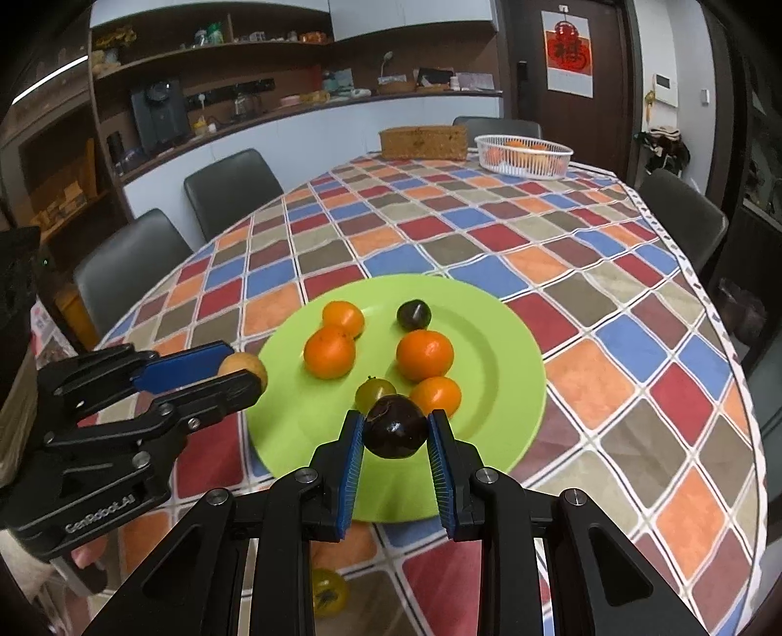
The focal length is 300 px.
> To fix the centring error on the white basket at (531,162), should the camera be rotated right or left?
right
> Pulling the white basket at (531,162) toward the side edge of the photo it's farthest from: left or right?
left
